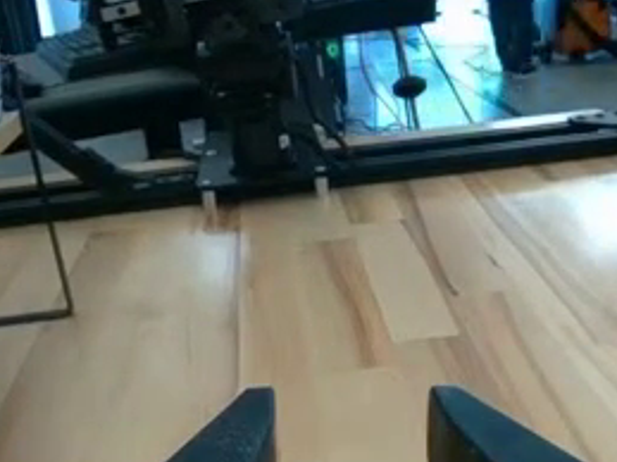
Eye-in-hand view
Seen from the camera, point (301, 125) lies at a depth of 74.8 cm.
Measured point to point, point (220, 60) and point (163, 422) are 38.3 cm apart.
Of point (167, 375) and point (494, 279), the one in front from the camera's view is point (167, 375).
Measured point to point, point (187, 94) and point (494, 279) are 65.3 cm apart.
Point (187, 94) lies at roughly 107.5 cm from the camera.
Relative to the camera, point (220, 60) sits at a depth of 69.5 cm.
